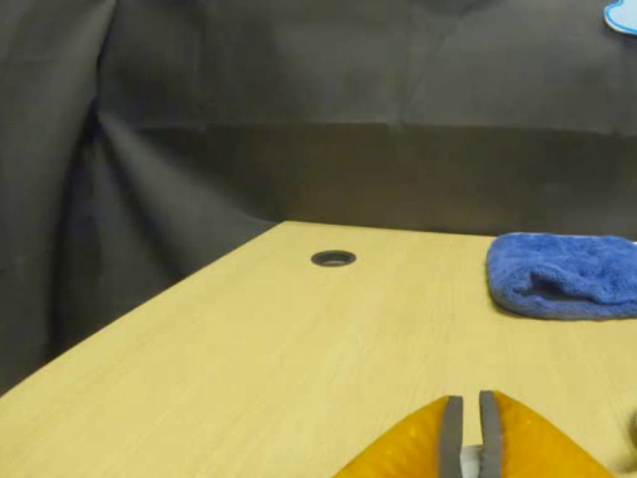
further back: the towel at column 625, row 275 or pixel column 579, row 172	Pixel column 579, row 172
camera depth of the wooden table at column 267, row 365	12.0 inches
viewer distance to pixel column 479, row 59	19.8 inches
measured depth of pixel column 568, row 182	20.1 inches
distance from the wooden table at column 267, row 365 to the towel at column 625, row 275	14.3 inches
